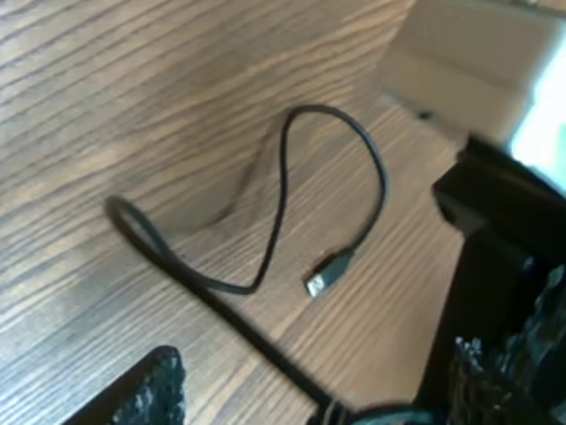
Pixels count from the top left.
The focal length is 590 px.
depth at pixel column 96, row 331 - 32.3 cm
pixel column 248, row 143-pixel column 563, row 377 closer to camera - pixel column 563, row 377
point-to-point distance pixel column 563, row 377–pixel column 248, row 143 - 27.5 cm
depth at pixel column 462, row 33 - 10.1 cm
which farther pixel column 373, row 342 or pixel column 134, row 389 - pixel column 373, row 342
